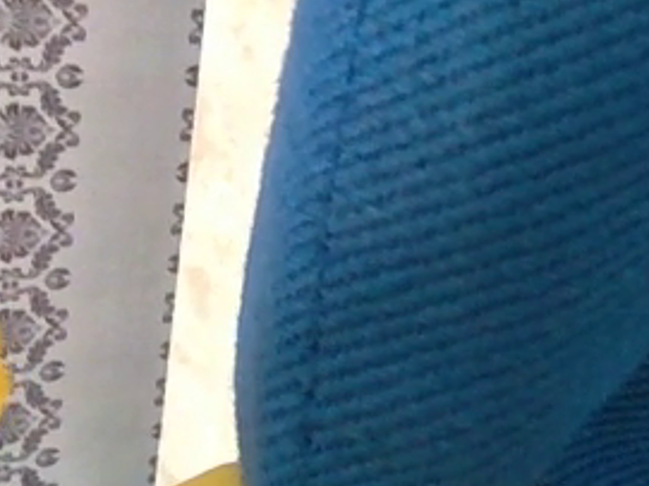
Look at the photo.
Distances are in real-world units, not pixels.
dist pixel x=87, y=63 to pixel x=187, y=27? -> Around 6 centimetres, point to point.
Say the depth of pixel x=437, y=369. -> Estimated at 6 centimetres.
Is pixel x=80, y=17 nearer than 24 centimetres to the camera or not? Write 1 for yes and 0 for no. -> 0
